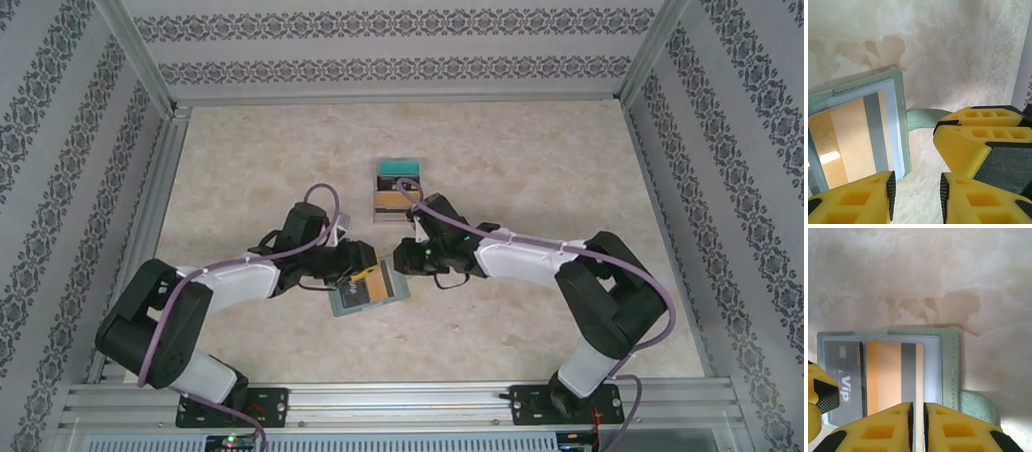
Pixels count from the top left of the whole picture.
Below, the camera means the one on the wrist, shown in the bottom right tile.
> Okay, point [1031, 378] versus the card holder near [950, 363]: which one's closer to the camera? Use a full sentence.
In the comparison between point [1031, 378] and the card holder near [950, 363], the closer to the camera is point [1031, 378].
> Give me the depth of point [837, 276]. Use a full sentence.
Point [837, 276] appears at a camera distance of 18.2 centimeters.
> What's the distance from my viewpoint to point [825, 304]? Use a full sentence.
The range from the camera to point [825, 304] is 19.4 centimeters.
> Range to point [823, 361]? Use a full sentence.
The distance between the lens and point [823, 361] is 18.8 centimeters.
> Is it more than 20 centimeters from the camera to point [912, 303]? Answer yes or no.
no
